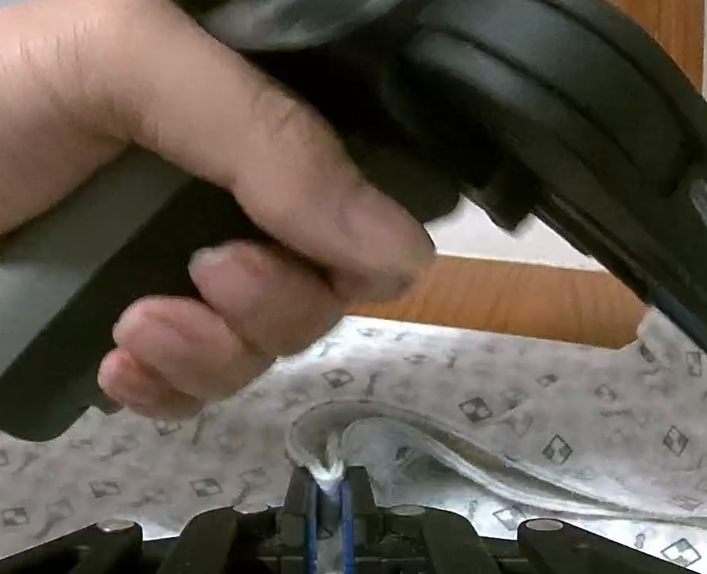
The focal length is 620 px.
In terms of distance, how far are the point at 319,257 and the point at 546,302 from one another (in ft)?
0.845

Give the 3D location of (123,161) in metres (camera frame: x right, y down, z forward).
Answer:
(-0.043, -0.024, 0.110)

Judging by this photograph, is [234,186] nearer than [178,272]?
Yes

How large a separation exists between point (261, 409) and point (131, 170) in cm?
13.9

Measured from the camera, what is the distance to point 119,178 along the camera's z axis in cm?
11.0

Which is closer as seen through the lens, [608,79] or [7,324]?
[608,79]

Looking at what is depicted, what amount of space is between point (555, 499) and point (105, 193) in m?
0.136

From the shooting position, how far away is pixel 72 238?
4.46 inches

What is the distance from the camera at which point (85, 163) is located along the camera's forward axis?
108mm

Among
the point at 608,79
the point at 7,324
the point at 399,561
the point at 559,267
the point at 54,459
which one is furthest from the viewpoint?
the point at 559,267

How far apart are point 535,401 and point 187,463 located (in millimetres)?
116

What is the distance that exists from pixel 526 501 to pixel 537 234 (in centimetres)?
24.7

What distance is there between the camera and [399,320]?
0.319 metres

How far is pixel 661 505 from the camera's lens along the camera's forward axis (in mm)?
152

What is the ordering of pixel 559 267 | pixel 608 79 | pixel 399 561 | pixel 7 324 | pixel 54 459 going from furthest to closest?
pixel 559 267 → pixel 54 459 → pixel 7 324 → pixel 399 561 → pixel 608 79

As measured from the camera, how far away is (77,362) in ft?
0.401

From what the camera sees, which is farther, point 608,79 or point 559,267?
point 559,267

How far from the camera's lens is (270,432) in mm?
209

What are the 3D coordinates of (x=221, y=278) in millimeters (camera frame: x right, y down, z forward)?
(-25, -2, 115)

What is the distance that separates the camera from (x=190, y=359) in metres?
0.119

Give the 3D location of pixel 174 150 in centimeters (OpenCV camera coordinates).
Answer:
(-2.9, -2.3, 9.8)

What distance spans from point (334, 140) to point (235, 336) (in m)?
0.045

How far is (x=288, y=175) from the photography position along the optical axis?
0.094 m
